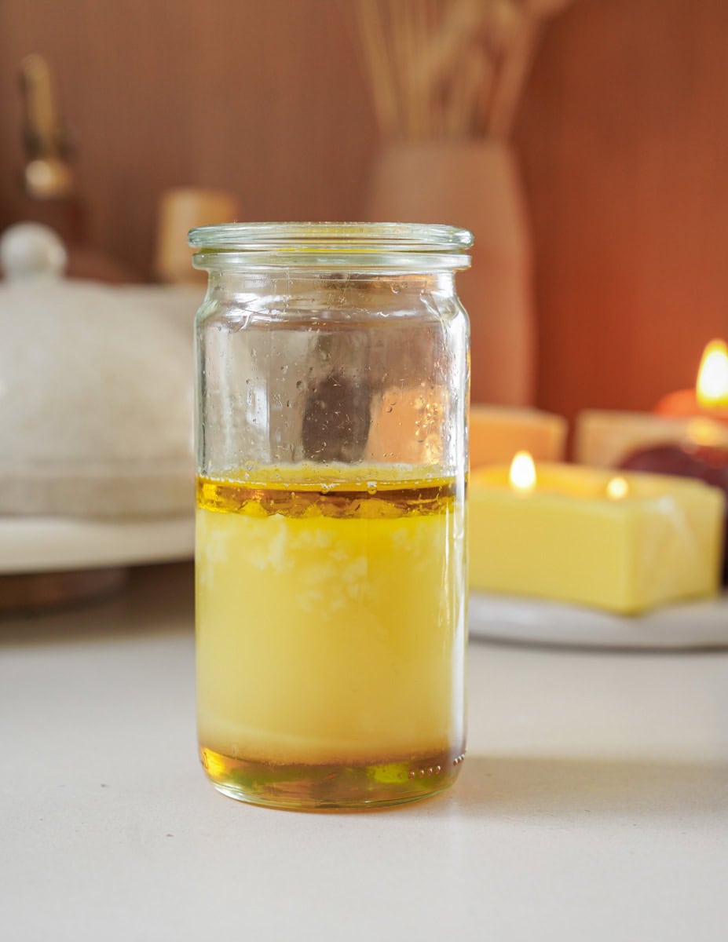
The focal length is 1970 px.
Can you estimate how far the jar lip at (329, 236) is from the surface at (282, 374)?
Answer: 3.6 cm.
Depth reading at the beige vase?
Answer: 90.6 cm.
Would you say the block candle at (514, 434) is behind the clear glass jar at (331, 510), depth-wise, from the camera's view?
Answer: Yes.
Can you tell me whether the jar lip or the surface at (341, 113) is closer to the camera?
Answer: The jar lip.
What is the distance between the camera and the surface at (96, 441)?
Answer: 60.8 cm.
camera-to-surface at (425, 16) minus camera-to-surface at (282, 374)?
Answer: 45.4 cm.
Distance of the block candle at (514, 434) relative to the beige vase at (495, 251)?
Answer: 13.9 cm.
